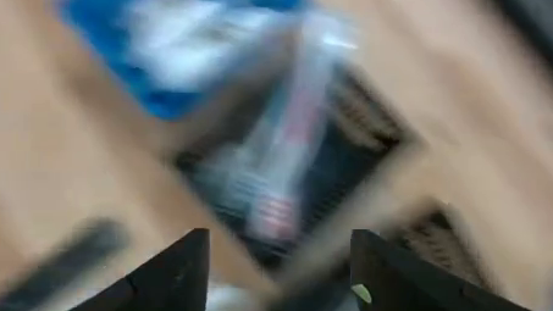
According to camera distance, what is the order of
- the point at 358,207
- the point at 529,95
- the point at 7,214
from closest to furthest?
1. the point at 7,214
2. the point at 358,207
3. the point at 529,95

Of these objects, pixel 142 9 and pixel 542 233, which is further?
pixel 542 233

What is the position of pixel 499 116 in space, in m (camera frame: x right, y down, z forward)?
(0.211, -0.037, 0.397)

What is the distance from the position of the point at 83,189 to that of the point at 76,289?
0.07 m

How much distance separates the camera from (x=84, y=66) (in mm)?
318

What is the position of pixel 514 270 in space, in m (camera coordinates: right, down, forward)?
(0.205, 0.100, 0.355)

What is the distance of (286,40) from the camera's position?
11.73 inches

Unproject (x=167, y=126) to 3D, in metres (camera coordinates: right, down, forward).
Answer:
(-0.089, -0.024, 0.319)

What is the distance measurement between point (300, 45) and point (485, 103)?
0.21 metres

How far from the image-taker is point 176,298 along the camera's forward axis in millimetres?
70

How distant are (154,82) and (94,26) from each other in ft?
0.20

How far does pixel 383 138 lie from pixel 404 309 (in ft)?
0.86

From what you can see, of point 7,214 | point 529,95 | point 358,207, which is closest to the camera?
point 7,214

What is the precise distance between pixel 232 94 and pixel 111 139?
0.338 ft

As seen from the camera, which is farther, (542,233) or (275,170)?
(542,233)

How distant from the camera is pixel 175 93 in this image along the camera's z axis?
28.1 centimetres

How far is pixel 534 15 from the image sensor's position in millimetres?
429

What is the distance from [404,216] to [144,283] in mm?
308

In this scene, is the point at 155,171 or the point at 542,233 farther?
the point at 542,233

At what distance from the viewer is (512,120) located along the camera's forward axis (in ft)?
1.31

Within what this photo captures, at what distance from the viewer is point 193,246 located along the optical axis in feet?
0.29

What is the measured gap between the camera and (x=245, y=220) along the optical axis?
11.54 inches

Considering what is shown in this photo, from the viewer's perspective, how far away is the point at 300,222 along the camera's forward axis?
0.30 meters
